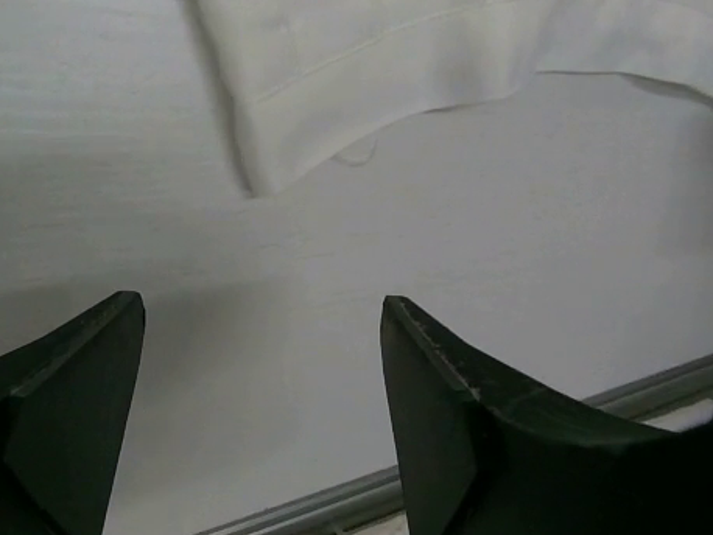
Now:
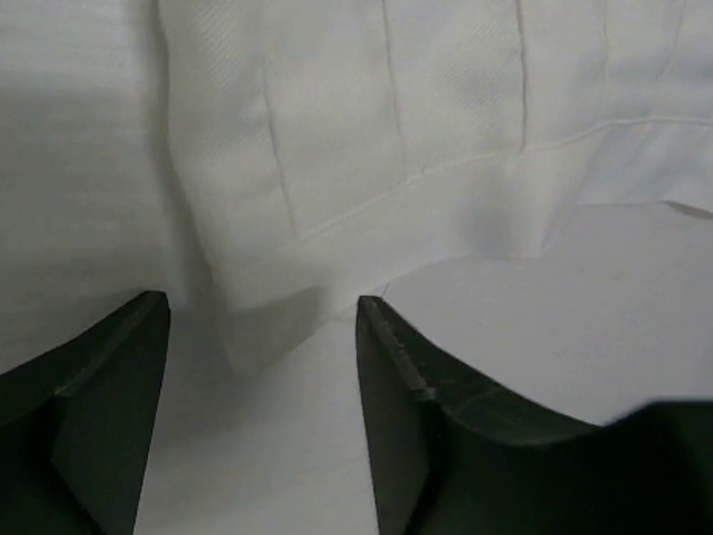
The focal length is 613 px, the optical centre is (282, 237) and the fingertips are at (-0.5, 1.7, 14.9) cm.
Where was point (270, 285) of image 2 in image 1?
[282, 114]
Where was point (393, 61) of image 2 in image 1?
out of view
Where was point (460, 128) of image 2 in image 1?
out of view
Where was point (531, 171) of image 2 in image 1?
[492, 22]
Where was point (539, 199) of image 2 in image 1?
[501, 47]
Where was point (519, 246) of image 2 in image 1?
[487, 90]
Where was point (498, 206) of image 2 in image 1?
[466, 58]
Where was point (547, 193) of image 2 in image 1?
[508, 41]
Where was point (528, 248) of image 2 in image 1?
[495, 90]
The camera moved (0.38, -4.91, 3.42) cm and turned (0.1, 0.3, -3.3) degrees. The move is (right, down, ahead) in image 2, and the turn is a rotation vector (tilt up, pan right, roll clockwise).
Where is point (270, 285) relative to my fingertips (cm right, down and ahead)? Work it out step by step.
Same point in image 1: (282, 114)
Lens distortion: small
Corrected for the turn = (282, 114) rotated by (-0.1, -0.3, 3.3) degrees = (286, 115)
Disparity in y = 115 − 285 = -170 px
Pixels from centre = 115 − 237 = -122 px
Depth = (focal length × move down − pixels from centre × move ahead) ÷ disparity = (613 × (-4.91) − (-122) × 3.42) ÷ (-170) = (-3009.83 − (-417.24)) ÷ (-170) = -2592.59 ÷ (-170) = 15.3 cm
Right of the camera = (x − centre x) × depth ÷ focal length = (270 − 282) × 15.3 ÷ 613 = -0.3 cm
Down from the camera = (y − centre y) × depth ÷ focal length = (285 − 237) × 15.3 ÷ 613 = 1.2 cm
From the fingertips = (right, down, depth) − fingertips = (-0.3, 1.2, 15.3) − (-0.5, 1.7, 14.9) = (0.2, -0.5, 0.4) cm
Between the fingers? maybe
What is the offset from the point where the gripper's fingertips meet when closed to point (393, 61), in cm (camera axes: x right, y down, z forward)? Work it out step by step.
Same point in image 1: out of view, so can't triangulate
Depth by eye ≈ 14.4 cm
Right of the camera = (x − centre x) × depth ÷ focal length = (393 − 282) × 14.4 ÷ 613 = 2.6 cm
Down from the camera = (y − centre y) × depth ÷ focal length = (61 − 237) × 14.4 ÷ 613 = -4.1 cm
From the fingertips = (right, down, depth) − fingertips = (2.6, -4.1, 14.4) − (-0.5, 1.7, 14.9) = (3.1, -5.8, -0.5) cm
Between the fingers? no
